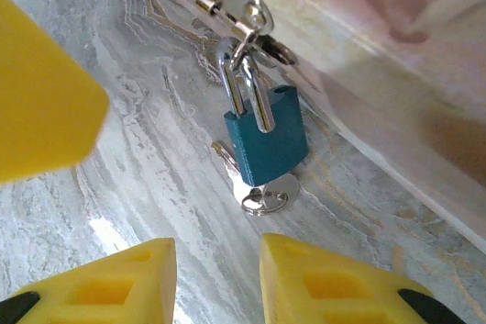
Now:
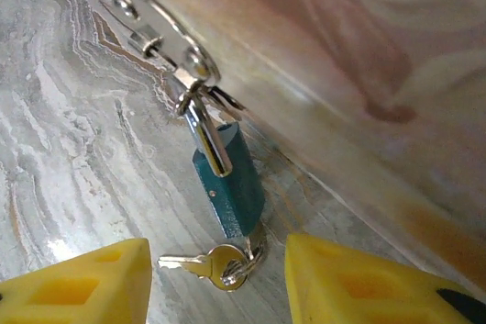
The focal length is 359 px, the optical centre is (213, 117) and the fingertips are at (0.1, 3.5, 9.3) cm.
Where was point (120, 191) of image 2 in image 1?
[165, 144]
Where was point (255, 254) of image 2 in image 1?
[280, 200]
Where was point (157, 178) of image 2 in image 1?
[197, 133]
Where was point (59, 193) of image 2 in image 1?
[111, 146]
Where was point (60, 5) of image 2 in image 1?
out of view
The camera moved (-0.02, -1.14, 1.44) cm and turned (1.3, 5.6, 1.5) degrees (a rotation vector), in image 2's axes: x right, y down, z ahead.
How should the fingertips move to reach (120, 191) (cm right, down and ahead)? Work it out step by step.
Same point in image 1: (165, 144)
Lens distortion: small
Without the rotation = (165, 144) rotated by (-1.3, -5.6, -1.5) degrees = (129, 155)
Shift in y = 155 - 191 = -36 px
Pixels from centre = 155 - 117 = 38 px
Depth = (focal length * move down - pixels from centre * move ahead) / shift = (359 * (-1.14) - 38 * 1.44) / (-36) = (-409.26 - 54.72) / (-36) = -463.98 / (-36) = 12.9 cm
Right of the camera = (x - centre x) * depth / focal length = (120 - 213) * 12.9 / 359 = -3.3 cm
Down from the camera = (y - centre y) * depth / focal length = (191 - 117) * 12.9 / 359 = 2.7 cm
Offset = (right, down, depth) - fingertips = (-3.3, 2.7, 12.9) - (0.1, 3.5, 9.3) = (-3.4, -0.8, 3.6) cm
Is that point where the fingertips would close? no
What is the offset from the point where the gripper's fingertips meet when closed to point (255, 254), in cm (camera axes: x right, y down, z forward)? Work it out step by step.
Same point in image 1: (280, 200)
Lens distortion: small
Without the rotation = (280, 200) rotated by (-1.3, -5.6, -1.5) degrees = (247, 206)
Shift in y = 206 - 254 = -48 px
Pixels from centre = 206 - 117 = 89 px
Depth = (focal length * move down - pixels from centre * move ahead) / shift = (359 * (-1.14) - 89 * 1.44) / (-48) = (-409.26 - 128.16) / (-48) = -537.42 / (-48) = 11.2 cm
Right of the camera = (x - centre x) * depth / focal length = (255 - 213) * 11.2 / 359 = 1.3 cm
Down from the camera = (y - centre y) * depth / focal length = (254 - 117) * 11.2 / 359 = 4.3 cm
Offset = (right, down, depth) - fingertips = (1.3, 4.3, 11.2) - (0.1, 3.5, 9.3) = (1.2, 0.8, 1.9) cm
Is that point where the fingertips would close? maybe
